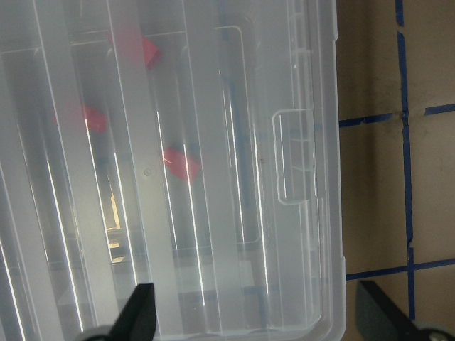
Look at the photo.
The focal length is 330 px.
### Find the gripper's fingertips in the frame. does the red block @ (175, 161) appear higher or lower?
higher

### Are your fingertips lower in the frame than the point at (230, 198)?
yes

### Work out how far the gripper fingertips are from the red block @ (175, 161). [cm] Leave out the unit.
25.5

